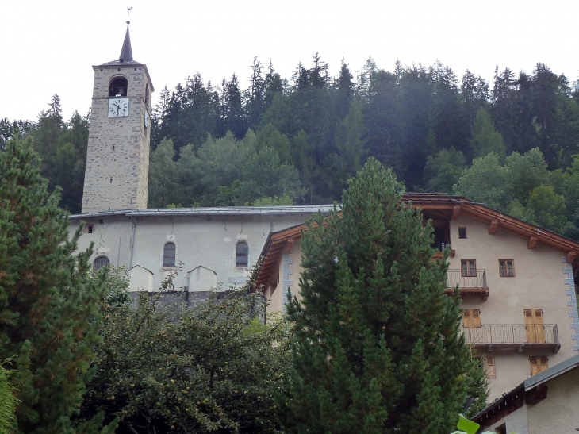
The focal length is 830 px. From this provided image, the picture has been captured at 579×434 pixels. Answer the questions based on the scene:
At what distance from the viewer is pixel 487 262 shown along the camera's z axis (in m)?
27.8

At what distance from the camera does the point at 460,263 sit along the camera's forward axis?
27812mm

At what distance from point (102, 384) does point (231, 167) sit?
55.3 m

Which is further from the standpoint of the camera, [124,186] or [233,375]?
[124,186]

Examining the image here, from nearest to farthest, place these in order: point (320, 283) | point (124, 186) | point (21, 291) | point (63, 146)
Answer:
point (21, 291)
point (320, 283)
point (124, 186)
point (63, 146)

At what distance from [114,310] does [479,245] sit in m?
14.9

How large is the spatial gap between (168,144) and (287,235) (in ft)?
162

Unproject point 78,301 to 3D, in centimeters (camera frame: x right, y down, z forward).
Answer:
(-303, 121, 1200)

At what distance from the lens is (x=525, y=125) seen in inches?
3014

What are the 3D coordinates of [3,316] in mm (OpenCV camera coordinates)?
(-3994, 1396, 11648)

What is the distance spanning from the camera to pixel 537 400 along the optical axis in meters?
13.4

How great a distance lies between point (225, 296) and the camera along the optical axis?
57.7 ft

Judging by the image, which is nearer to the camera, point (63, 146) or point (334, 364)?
point (334, 364)

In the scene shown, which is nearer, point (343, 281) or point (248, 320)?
point (343, 281)

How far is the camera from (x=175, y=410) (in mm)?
14992

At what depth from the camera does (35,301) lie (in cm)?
1209

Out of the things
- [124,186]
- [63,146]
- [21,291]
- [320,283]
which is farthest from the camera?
[63,146]

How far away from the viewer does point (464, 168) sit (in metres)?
70.6

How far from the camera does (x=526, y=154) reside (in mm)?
66312

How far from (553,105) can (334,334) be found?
67.8 m

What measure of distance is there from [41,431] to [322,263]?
538 cm

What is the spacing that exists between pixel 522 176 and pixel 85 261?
53.7m

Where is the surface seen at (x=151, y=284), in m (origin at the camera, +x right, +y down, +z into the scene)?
(-6.72, 3.27, 40.47)
